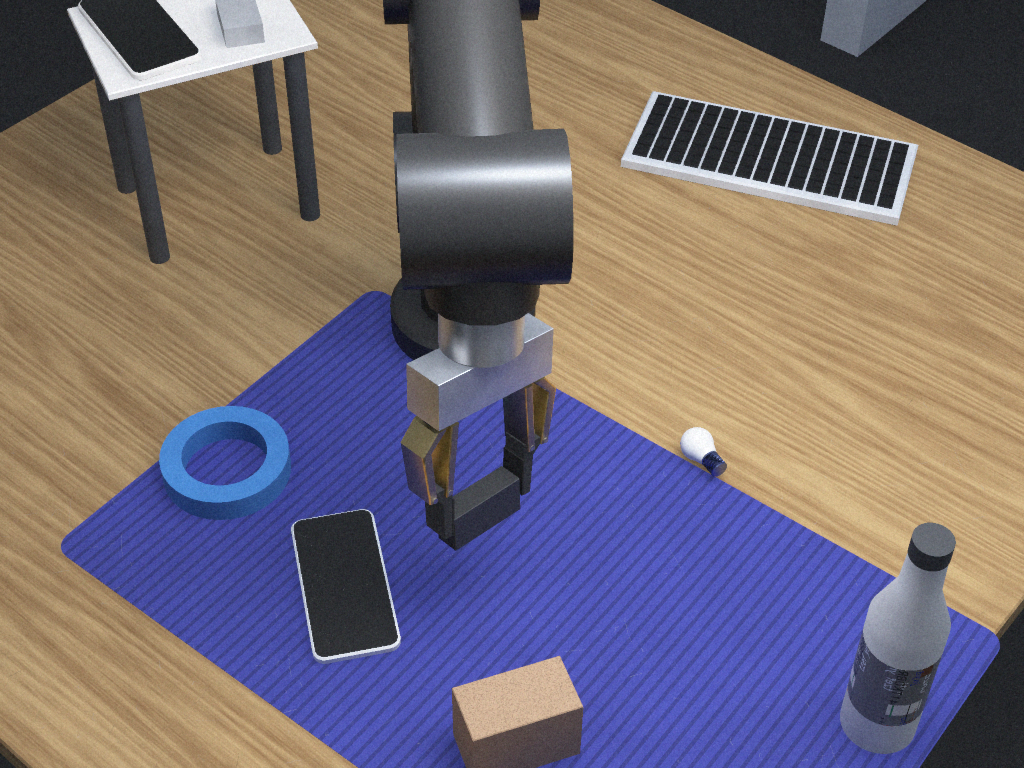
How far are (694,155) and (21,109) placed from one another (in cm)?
180.7

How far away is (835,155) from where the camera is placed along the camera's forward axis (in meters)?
1.779

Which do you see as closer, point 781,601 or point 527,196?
point 527,196

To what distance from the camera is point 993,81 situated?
127.67 inches

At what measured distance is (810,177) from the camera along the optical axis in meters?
1.753

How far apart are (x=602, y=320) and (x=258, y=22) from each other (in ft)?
1.431

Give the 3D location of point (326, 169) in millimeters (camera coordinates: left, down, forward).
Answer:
(201, -232, 1783)

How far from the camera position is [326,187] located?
5.781 ft

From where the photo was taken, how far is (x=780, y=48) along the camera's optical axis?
331.5 cm

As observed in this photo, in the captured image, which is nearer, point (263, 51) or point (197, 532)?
point (197, 532)

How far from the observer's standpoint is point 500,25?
1.172 meters

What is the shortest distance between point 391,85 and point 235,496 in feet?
2.111

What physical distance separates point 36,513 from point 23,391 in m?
0.154

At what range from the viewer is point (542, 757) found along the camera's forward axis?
4.160ft

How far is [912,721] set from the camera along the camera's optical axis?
1.262 meters

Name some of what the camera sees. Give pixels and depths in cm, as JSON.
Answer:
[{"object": "phone", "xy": [344, 586], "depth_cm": 138.5}]

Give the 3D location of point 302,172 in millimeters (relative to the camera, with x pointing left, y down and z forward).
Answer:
(213, -215, 1677)
